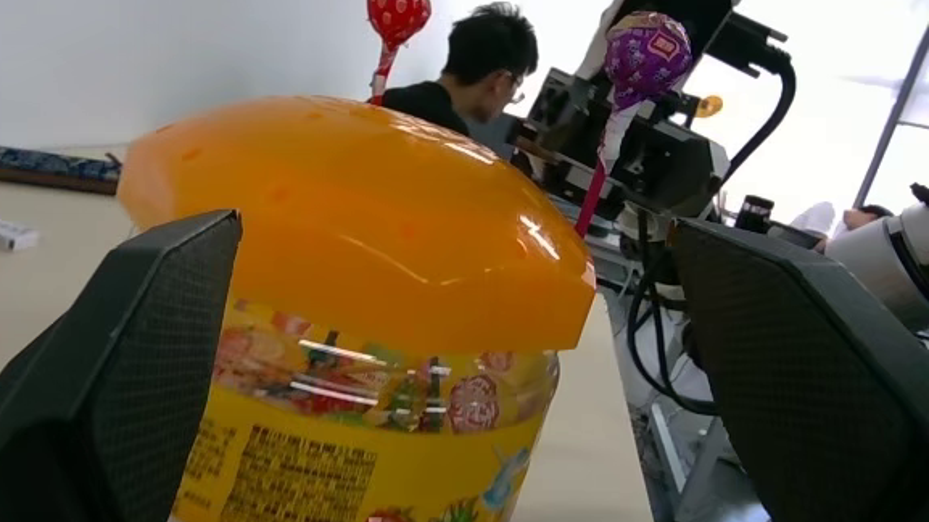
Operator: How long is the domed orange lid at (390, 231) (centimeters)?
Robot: around 13.2 cm
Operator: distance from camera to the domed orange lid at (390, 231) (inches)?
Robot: around 5.5 in
